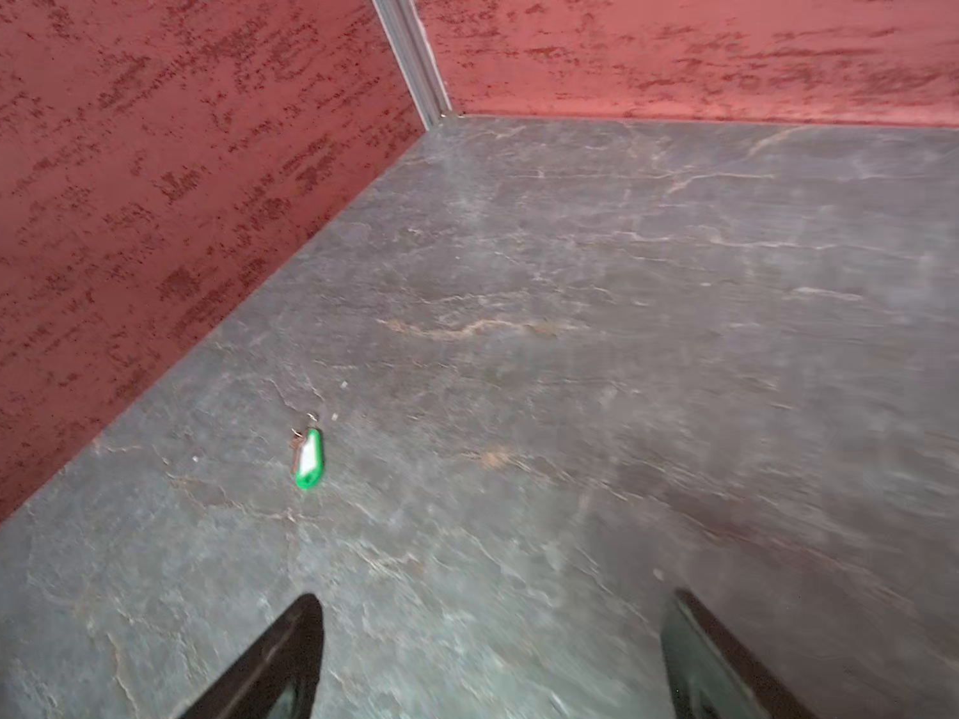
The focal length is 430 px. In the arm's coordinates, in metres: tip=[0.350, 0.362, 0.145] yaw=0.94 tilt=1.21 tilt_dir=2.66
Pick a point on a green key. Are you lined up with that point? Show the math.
Green key: at (309, 459)
Where the gripper would land, going straight down: (592, 692)
Gap right in the image ≈ -0.182 m
Gap up in the image ≈ 0.141 m
Image right, in the arm's axes = (cos(yaw), sin(yaw)) = (cos(0.94), sin(0.94)) = (0.590, 0.808)
Image up, in the arm's axes = (-sin(yaw), cos(yaw)) = (-0.808, 0.590)
Move = gap right × image right + gap up × image up = -0.182 × (0.590, 0.808) + 0.141 × (-0.808, 0.590) = (-0.221, -0.064) m
Target = tip + move = (0.350, 0.362) + (-0.221, -0.064) = (0.129, 0.298) m
Length of the move = √((-0.221)² + (-0.064)²) = 0.230 m
Lined up (within 0.02 m)? 0.230 ≥ 0.02, so no
